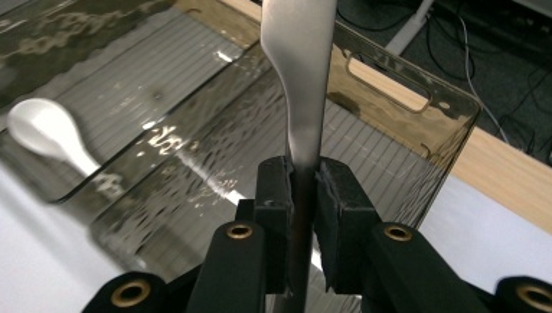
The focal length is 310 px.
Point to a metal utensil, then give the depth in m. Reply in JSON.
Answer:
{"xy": [299, 72], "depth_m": 0.091}

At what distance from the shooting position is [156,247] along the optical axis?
245 millimetres

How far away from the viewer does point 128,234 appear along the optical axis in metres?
0.22

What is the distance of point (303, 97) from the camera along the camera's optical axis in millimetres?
93

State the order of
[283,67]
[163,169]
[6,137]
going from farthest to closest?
[6,137] → [163,169] → [283,67]

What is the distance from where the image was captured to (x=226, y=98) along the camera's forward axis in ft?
0.76

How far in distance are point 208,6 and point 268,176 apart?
0.32 m

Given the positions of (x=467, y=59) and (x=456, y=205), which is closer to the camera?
(x=456, y=205)

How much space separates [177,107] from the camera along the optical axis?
0.22m

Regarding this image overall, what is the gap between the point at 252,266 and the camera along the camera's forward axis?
5.9 centimetres

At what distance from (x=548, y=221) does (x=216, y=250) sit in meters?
0.36

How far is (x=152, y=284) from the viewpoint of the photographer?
0.06 m

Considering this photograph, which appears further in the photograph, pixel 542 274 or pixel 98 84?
pixel 98 84

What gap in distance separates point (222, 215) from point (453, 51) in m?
1.45

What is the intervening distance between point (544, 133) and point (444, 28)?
0.60 meters

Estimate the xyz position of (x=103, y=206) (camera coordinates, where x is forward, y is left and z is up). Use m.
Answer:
(0.199, 0.112, -0.033)

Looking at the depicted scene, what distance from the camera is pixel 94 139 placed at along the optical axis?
286 millimetres

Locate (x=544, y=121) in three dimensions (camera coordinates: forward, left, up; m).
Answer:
(1.211, -1.021, 0.132)
